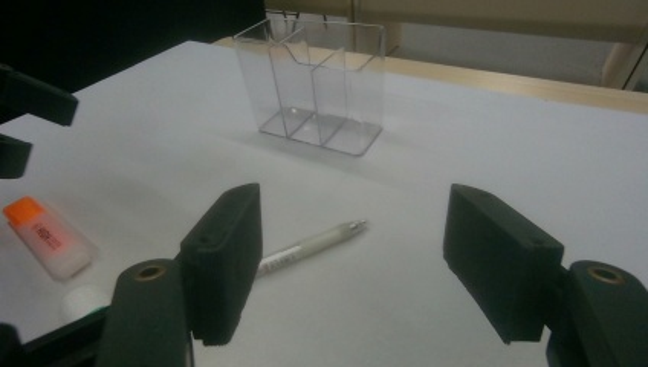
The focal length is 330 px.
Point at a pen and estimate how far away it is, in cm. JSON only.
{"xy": [311, 245], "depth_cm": 24.0}
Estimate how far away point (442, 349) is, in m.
0.184
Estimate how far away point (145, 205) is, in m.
0.295
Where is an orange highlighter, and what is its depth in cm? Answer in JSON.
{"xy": [61, 253], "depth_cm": 24.6}
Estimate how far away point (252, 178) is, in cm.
30.9
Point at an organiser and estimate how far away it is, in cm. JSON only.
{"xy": [333, 81], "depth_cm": 27.4}
